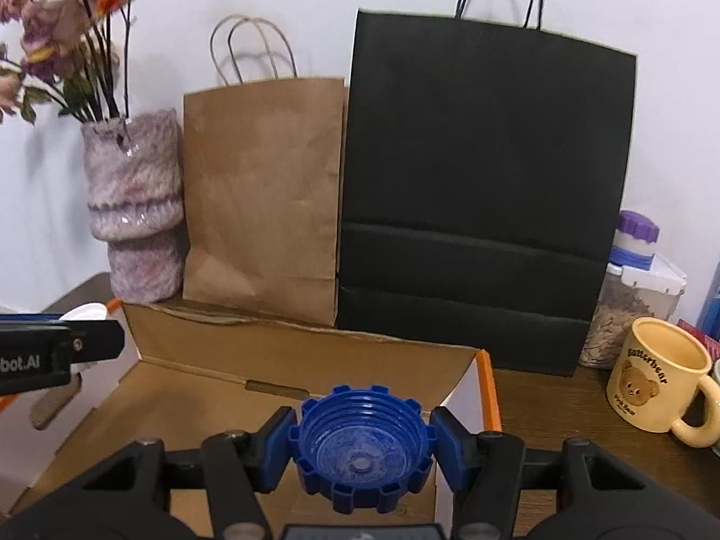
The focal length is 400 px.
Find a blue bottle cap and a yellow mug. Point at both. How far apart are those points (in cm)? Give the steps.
Blue bottle cap: pixel (361, 446), depth ≈ 13.2 cm
Yellow mug: pixel (663, 366), depth ≈ 27.4 cm
Difference across the image ≈ 25.9 cm
Depth difference = 27.4 - 13.2 = 14.2 cm
Straight-line distance = √(difference across the image² + depth difference²) = √(25.9² + 14.2²) = 29.5 cm
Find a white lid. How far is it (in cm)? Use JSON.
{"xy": [666, 278], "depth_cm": 31.2}
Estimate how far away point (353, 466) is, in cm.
12.4
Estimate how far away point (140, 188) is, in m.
0.39
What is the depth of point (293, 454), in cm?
11.8
